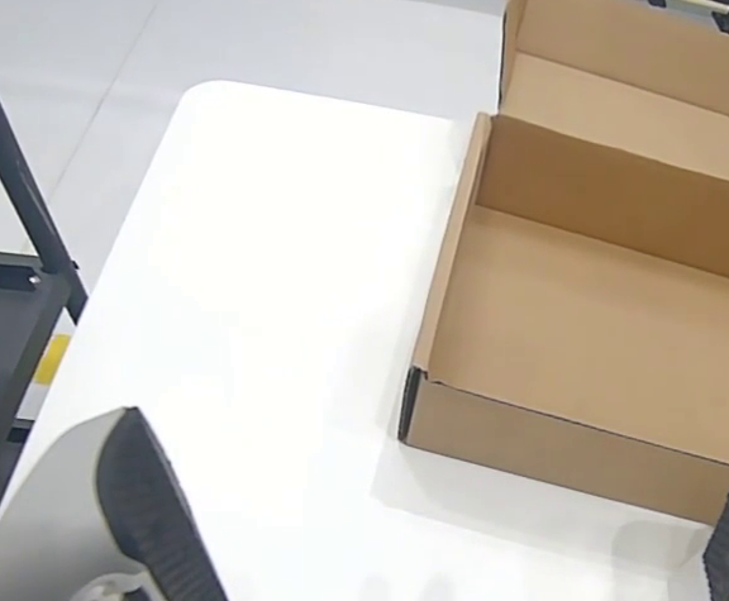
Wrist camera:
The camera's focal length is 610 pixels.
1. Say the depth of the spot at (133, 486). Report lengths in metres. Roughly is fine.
0.10 metres.
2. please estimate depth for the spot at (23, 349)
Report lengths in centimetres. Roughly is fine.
57 centimetres.
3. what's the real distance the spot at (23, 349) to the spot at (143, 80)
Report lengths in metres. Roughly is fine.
1.09 metres.
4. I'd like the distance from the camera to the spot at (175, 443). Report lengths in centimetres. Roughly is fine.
31 centimetres.
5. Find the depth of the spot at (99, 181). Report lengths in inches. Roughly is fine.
50 inches.
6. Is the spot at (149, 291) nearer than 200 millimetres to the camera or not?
Nope.
